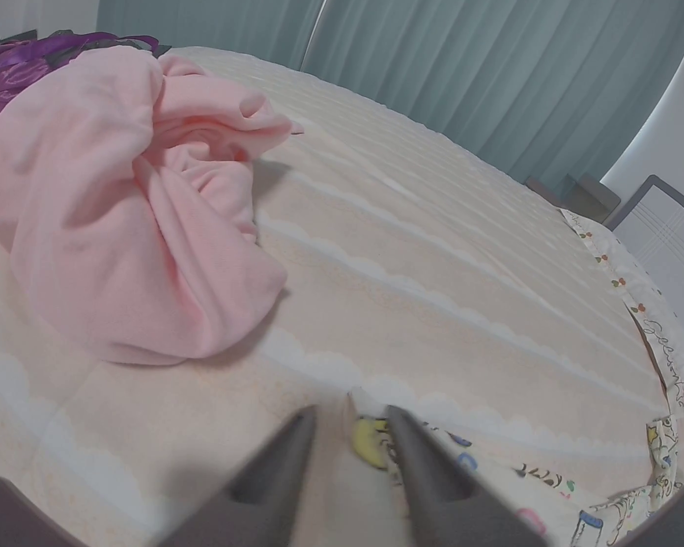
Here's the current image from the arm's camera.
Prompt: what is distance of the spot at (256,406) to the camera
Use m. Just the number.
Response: 0.088

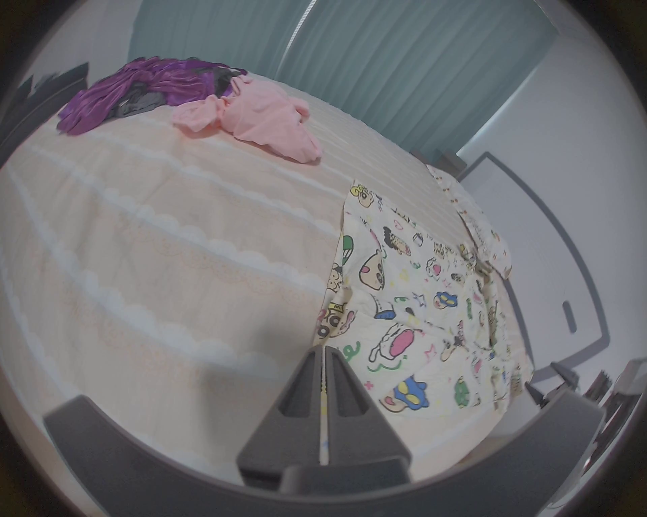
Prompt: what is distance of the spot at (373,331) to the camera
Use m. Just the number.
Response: 0.126

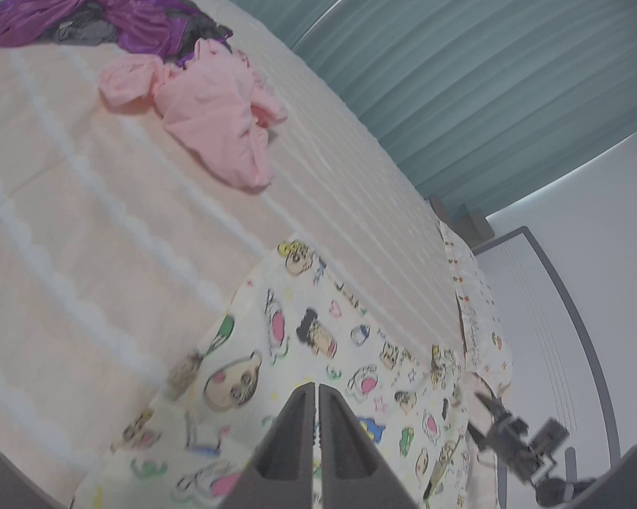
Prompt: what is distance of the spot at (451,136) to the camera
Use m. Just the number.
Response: 1.232

